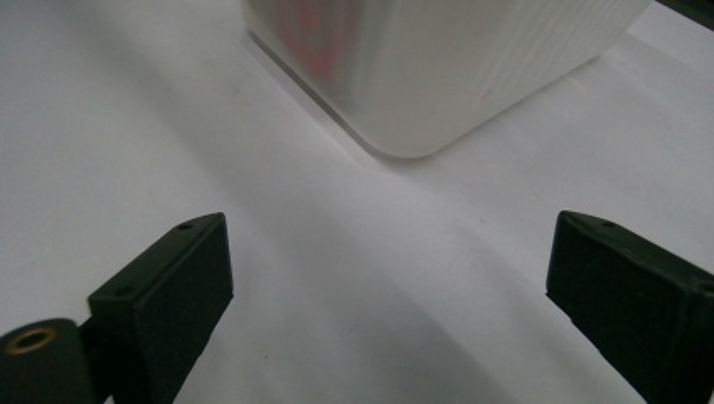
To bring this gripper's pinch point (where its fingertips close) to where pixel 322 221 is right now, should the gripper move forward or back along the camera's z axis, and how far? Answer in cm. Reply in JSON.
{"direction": "forward", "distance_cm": 2.4}

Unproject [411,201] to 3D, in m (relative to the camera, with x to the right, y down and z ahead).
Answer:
(0.023, 0.000, 0.151)

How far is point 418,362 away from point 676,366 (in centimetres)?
6.8

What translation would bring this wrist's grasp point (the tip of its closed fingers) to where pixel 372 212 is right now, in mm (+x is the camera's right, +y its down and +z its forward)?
(-2, -2, 31)

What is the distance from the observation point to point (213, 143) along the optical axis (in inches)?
5.80

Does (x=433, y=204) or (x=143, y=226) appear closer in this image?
(x=143, y=226)

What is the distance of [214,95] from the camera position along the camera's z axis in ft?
0.53

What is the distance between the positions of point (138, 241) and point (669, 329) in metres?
0.14

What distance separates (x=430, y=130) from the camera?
0.463ft

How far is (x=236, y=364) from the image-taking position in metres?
0.10

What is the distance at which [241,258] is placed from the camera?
123 millimetres

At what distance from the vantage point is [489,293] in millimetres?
134

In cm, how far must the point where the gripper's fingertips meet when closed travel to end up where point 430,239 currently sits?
3.7

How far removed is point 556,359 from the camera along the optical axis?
0.12m

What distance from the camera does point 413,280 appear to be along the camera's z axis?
0.428 ft

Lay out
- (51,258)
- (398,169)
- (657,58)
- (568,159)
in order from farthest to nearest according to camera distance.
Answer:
(657,58)
(568,159)
(398,169)
(51,258)

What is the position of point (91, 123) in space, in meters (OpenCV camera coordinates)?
(-0.103, -0.030, 0.141)

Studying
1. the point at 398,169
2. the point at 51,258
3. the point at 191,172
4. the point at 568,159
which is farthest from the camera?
the point at 568,159

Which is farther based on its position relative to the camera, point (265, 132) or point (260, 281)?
point (265, 132)

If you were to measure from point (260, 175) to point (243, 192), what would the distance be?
0.034ft

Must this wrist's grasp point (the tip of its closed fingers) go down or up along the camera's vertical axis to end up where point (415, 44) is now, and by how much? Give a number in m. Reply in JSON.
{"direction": "up", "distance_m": 0.054}

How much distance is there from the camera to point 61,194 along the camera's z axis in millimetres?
123

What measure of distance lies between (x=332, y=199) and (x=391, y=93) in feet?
0.15

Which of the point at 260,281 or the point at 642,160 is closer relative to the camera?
the point at 260,281

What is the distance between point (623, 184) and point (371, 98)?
5.64 inches

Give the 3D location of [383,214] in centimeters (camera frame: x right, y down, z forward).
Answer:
(1.0, 0.5, 14.4)

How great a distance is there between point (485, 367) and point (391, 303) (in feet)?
0.12
